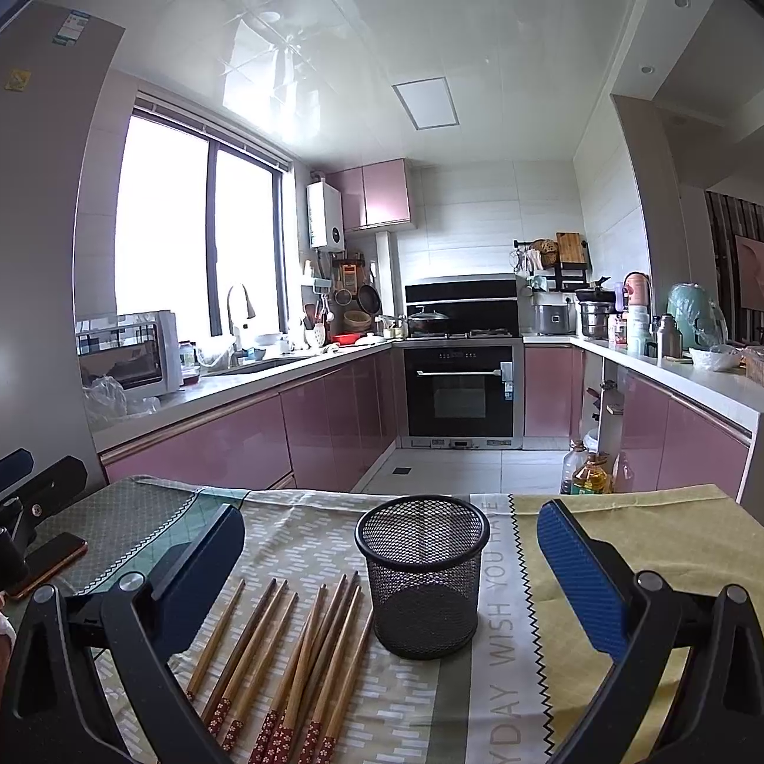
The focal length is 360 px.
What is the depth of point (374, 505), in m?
0.42
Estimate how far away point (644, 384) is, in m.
0.96
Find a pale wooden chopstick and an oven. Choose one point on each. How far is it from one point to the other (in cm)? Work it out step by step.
Pale wooden chopstick: pixel (280, 630), depth ≈ 24.3 cm
Oven: pixel (462, 385), depth ≈ 242.3 cm
Difference in the image plane ≈ 67.8 cm
Depth difference = 242.3 - 24.3 = 218.0 cm
Total distance = sqrt(difference in the image plane^2 + depth difference^2) = sqrt(67.8^2 + 218.0^2) = 228.3 cm
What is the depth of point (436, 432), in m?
2.57
